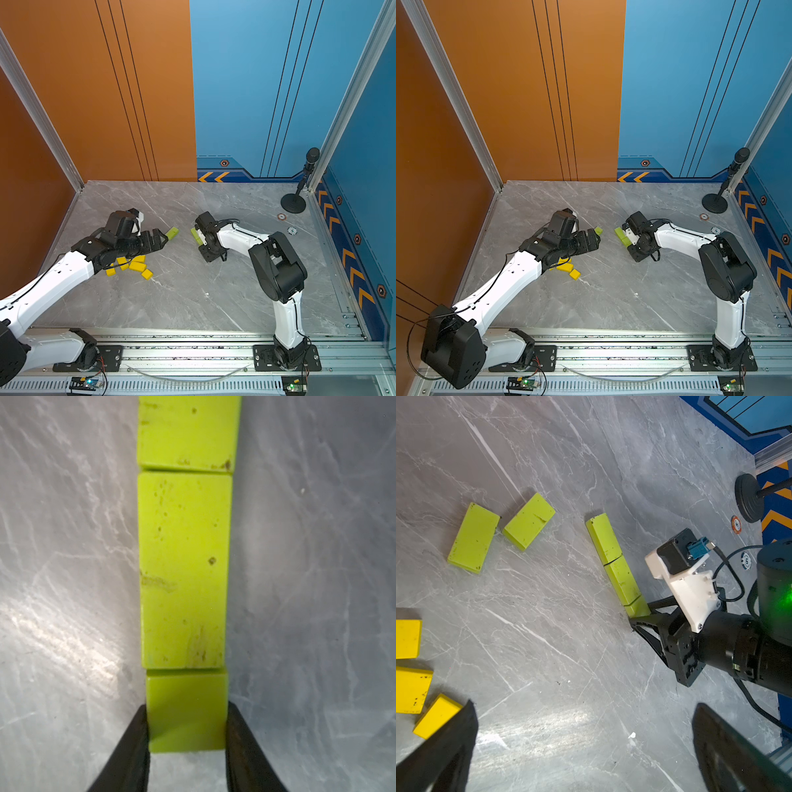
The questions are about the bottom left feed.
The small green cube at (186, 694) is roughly 2.9 cm across.
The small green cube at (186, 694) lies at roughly 8.0 cm from the camera.
